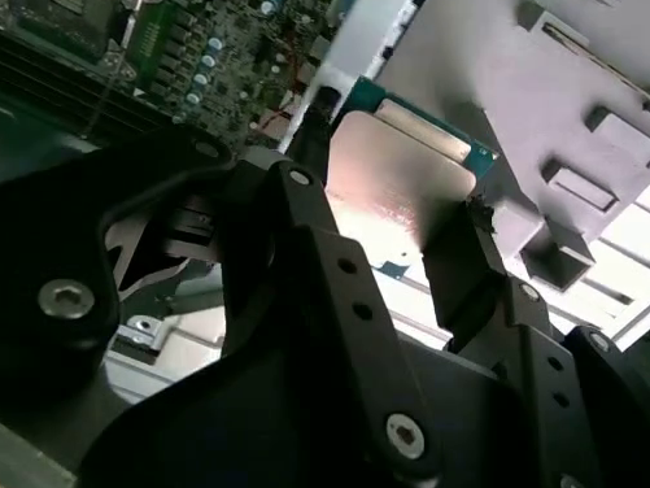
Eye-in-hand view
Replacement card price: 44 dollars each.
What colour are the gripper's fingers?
Black
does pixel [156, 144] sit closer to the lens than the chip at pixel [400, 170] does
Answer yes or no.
Yes
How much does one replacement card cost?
One replacement card costs 44 dollars.
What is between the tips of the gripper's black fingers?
A flat, shiny metal-covered card
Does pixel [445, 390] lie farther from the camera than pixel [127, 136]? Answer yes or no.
No
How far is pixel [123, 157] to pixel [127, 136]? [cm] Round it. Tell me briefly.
Going straight from pixel [123, 157] to pixel [127, 136] covers 30 cm.
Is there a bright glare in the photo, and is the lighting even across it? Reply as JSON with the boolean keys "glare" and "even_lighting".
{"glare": true, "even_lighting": false}
